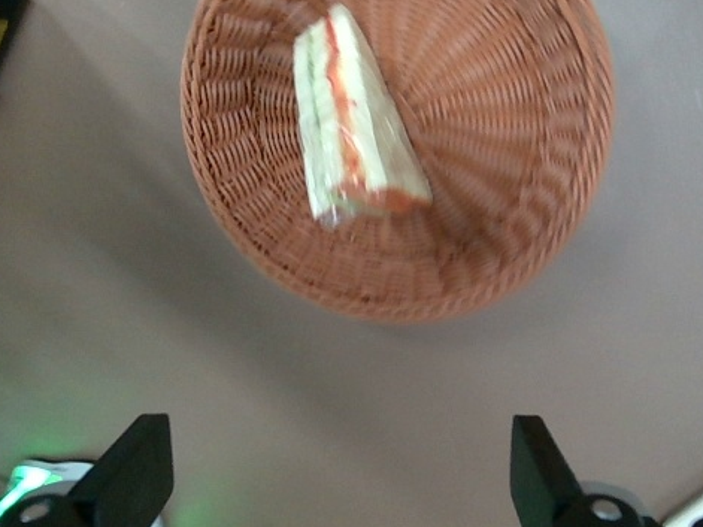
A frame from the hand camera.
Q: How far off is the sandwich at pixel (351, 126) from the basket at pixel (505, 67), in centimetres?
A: The distance is about 12.8 centimetres.
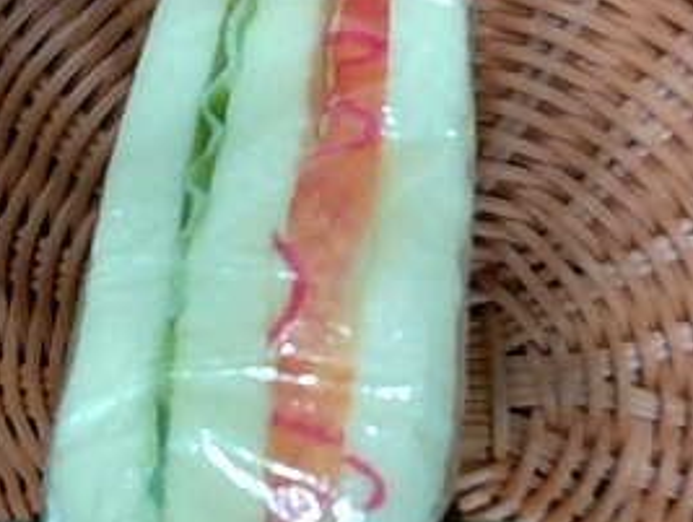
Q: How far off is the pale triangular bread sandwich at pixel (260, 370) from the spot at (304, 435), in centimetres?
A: The distance is about 0.9 centimetres.
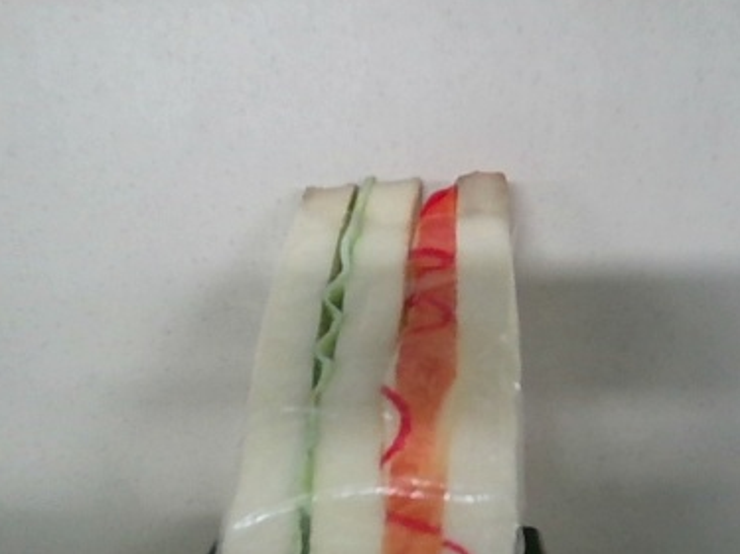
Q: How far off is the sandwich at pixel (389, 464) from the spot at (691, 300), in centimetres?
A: The distance is about 9.8 centimetres.
